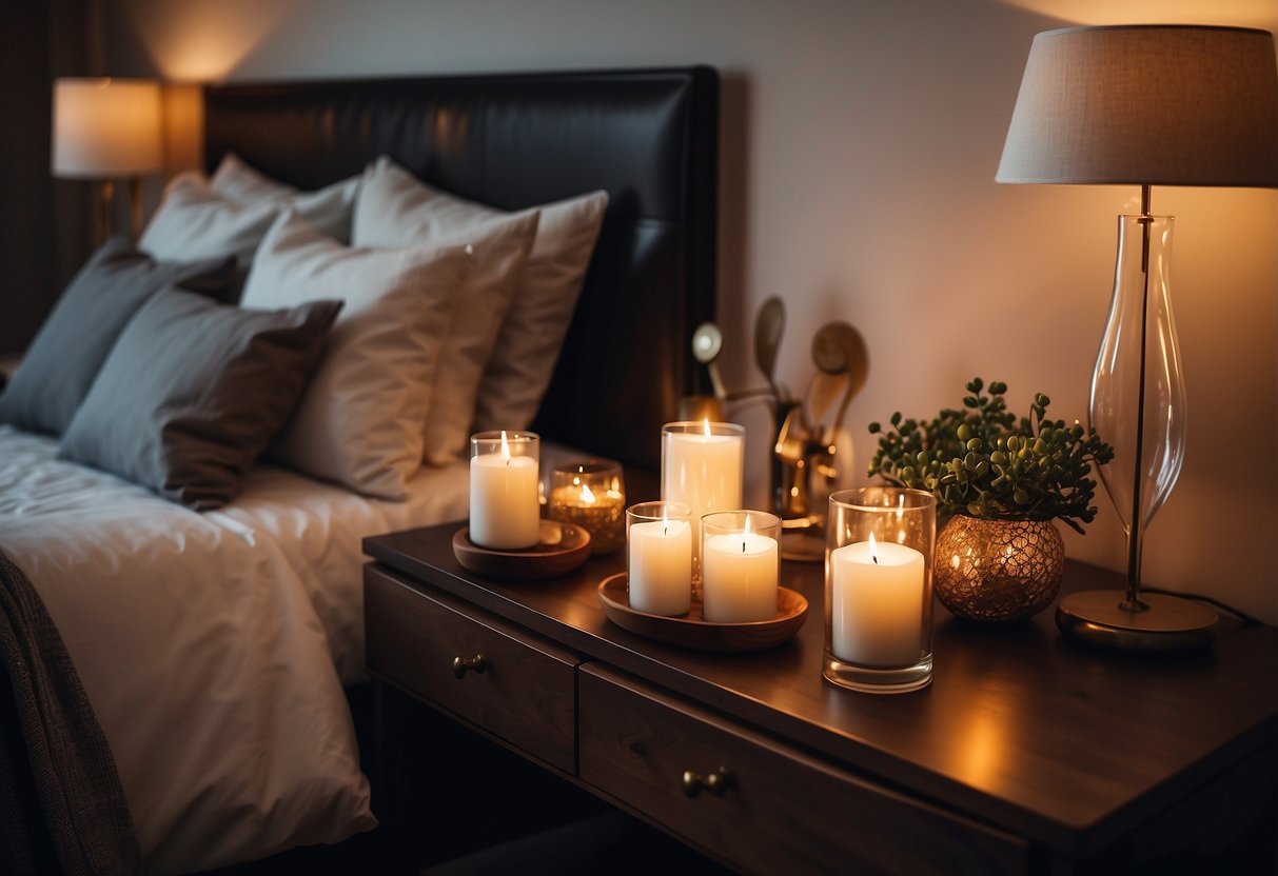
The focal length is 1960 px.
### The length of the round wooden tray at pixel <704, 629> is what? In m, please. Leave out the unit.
0.22

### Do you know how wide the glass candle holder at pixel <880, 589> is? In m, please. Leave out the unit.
0.11

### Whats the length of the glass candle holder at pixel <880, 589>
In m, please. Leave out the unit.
0.22

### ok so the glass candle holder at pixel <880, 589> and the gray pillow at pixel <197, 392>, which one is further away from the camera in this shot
gray pillow

